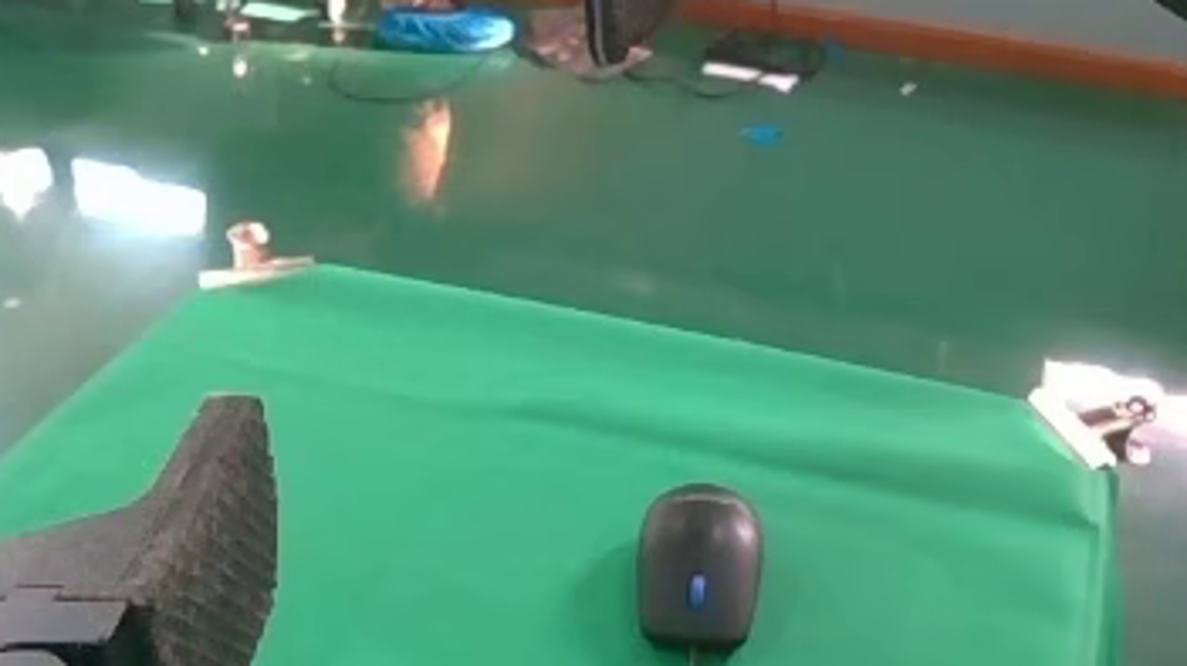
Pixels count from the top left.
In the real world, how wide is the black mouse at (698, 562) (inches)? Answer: 2.3 inches
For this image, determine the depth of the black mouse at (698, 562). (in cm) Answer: 69.0 centimeters
